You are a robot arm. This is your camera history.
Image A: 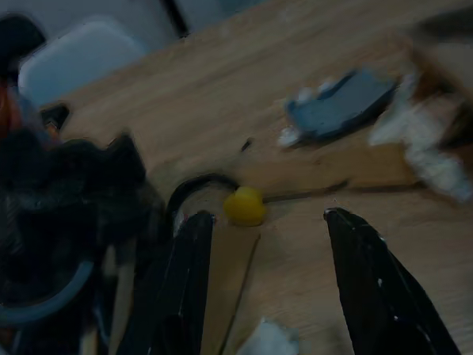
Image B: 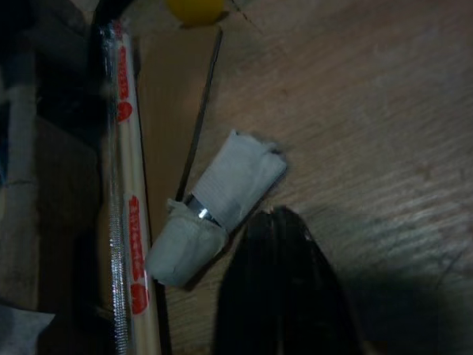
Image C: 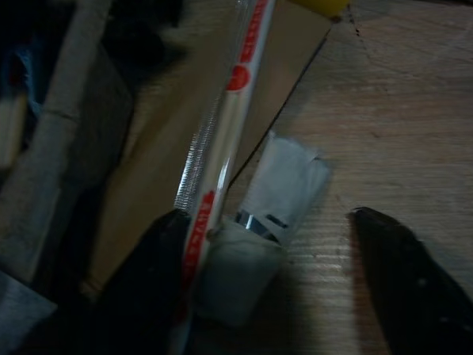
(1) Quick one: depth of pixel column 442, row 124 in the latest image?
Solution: Pixel column 442, row 124 in the latest image sits about 12.3 cm away.
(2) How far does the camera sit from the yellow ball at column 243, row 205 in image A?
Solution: Somewhere near 24.0 cm.
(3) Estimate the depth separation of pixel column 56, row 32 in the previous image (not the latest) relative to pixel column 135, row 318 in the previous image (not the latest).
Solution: By about 3.4 cm.
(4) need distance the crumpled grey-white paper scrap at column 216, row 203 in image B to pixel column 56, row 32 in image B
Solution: Estimated: 11.9 cm.
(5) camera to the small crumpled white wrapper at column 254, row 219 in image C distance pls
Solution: The depth is 10.6 cm.
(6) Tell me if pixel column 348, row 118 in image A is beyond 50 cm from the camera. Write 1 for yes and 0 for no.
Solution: 0
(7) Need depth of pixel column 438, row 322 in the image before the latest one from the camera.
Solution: Pixel column 438, row 322 in the image before the latest one sits about 9.3 cm away.
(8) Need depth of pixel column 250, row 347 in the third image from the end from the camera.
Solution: It's roughly 18.6 cm from the lens.
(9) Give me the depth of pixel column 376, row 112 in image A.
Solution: About 26.9 cm from the camera.
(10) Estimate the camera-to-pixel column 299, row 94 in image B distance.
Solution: Depth: 13.5 cm.
